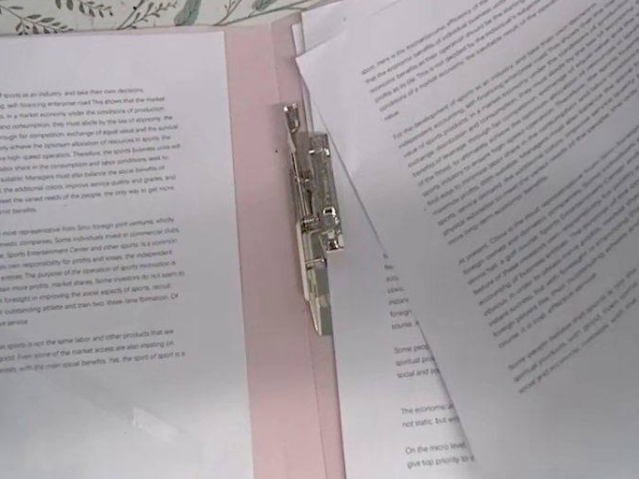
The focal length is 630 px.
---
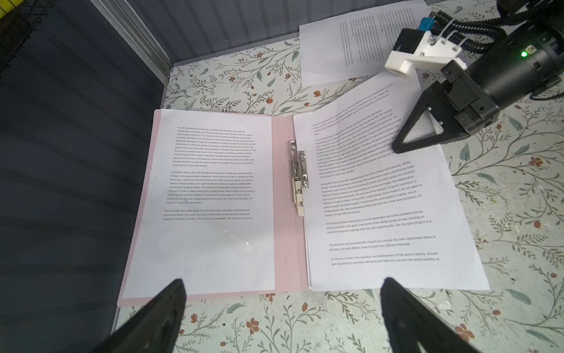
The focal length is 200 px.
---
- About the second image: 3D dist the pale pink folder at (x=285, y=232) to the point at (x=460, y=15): 57.3 cm.
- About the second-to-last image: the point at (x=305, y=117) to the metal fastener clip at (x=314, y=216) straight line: 6.7 cm.
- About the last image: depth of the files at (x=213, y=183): 35.0 cm.
